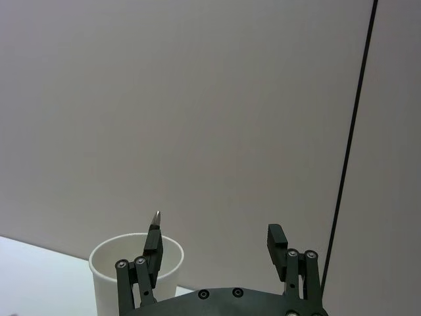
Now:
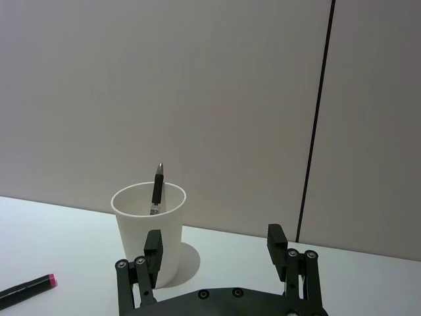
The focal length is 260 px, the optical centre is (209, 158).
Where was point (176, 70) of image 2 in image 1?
[187, 109]
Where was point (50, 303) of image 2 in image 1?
out of view
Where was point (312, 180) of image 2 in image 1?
[335, 247]
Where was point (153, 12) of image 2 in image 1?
[169, 49]
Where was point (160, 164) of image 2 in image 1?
[158, 212]
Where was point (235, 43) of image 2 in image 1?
[253, 85]
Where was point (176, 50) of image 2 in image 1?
[189, 89]
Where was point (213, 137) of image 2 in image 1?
[221, 187]
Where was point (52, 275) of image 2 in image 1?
out of view
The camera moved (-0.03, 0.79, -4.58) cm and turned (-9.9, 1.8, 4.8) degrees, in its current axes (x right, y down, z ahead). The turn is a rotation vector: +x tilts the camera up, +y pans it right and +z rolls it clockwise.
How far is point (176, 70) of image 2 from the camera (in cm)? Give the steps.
Same point in image 1: (187, 109)
Lens distortion: small
Corrected for the turn = (187, 109) rotated by (9.9, -1.8, -4.8) degrees = (171, 63)
Parallax in y = 63 - 70 = -7 px, too small to triangulate
Depth by eye ≈ 36.1 cm
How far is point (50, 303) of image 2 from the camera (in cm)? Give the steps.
Same point in image 1: out of view, so can't triangulate
Depth by eye ≈ 30.8 cm
